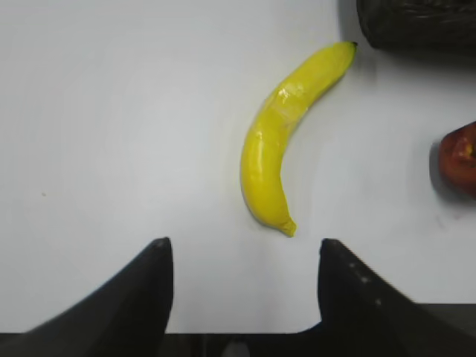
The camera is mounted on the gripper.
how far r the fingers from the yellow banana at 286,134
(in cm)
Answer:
18.6
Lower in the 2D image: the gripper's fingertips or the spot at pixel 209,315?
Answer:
the spot at pixel 209,315
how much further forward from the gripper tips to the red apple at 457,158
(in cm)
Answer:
18.4
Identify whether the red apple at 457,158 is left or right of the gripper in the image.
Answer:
right
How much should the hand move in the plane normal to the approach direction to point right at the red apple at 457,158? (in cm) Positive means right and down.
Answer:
(17.4, 2.5)
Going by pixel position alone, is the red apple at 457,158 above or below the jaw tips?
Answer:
above
